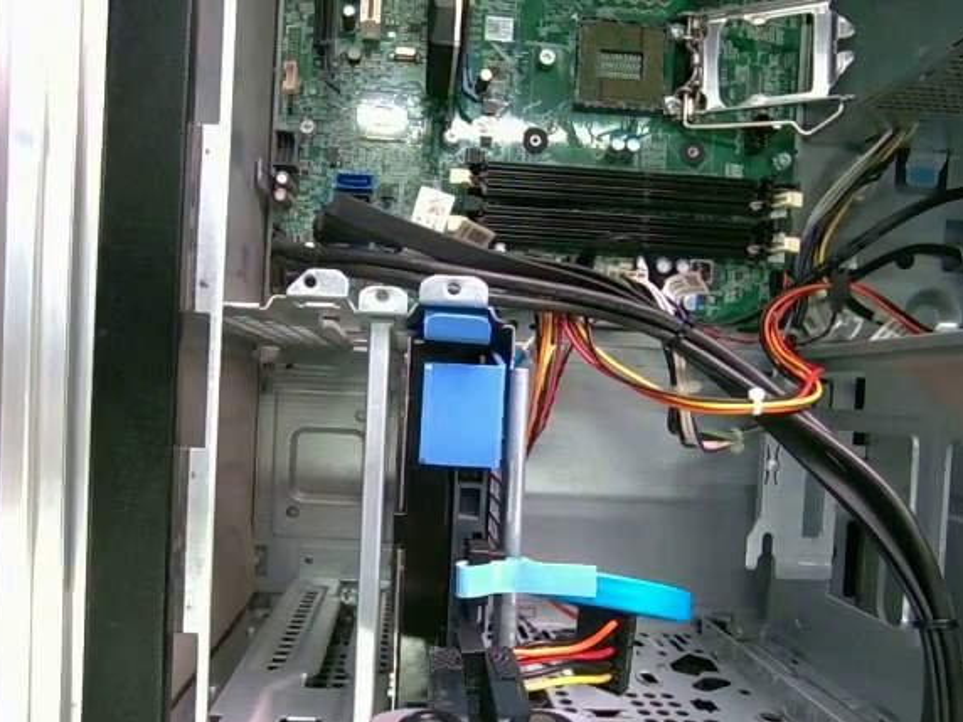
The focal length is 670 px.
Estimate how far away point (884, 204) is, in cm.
32.4
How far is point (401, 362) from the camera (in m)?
0.180
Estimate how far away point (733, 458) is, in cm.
33.3
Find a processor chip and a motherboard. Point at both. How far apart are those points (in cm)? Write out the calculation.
Processor chip: pixel (620, 54), depth: about 30.7 cm
Motherboard: pixel (519, 118), depth: about 30.7 cm
Offset across the image: about 5.6 cm
Depth offset = 30.7 - 30.7 = 0.0 cm
Total distance = sqrt(offset across the image^2 + depth offset^2) = sqrt(5.6^2 + 0.0^2) = 5.6 cm
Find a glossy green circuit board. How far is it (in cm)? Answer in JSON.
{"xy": [361, 116], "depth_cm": 30.4}
